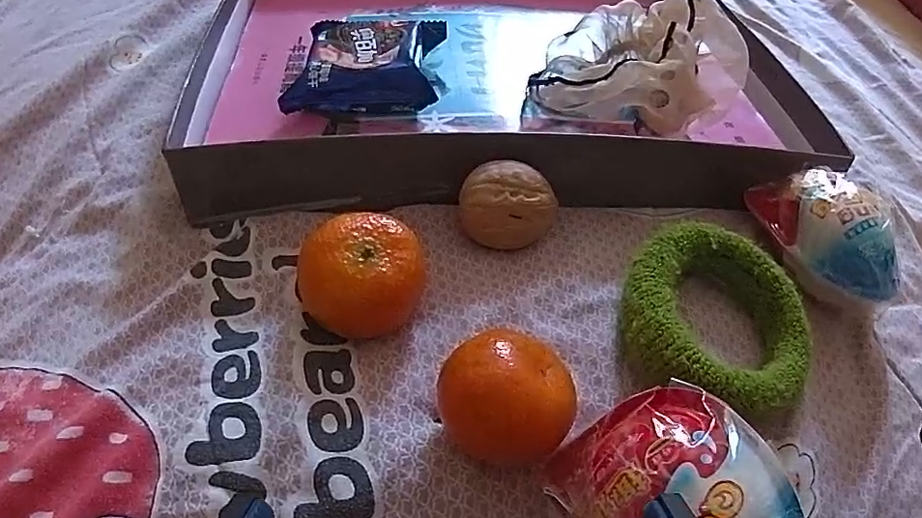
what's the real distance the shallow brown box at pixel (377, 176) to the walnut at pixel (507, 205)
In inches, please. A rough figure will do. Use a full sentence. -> Measured in 3D, the distance from the shallow brown box at pixel (377, 176) to the walnut at pixel (507, 205) is 2 inches.
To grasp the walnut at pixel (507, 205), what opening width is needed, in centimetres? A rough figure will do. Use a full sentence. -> The width of the walnut at pixel (507, 205) is 3 centimetres.
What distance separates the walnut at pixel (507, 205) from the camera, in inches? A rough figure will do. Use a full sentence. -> The walnut at pixel (507, 205) sits 8 inches from the camera.
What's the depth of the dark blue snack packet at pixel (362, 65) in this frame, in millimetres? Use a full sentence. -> The dark blue snack packet at pixel (362, 65) sits 233 millimetres from the camera.
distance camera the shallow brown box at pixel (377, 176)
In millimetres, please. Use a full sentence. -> The shallow brown box at pixel (377, 176) is at a depth of 211 millimetres.
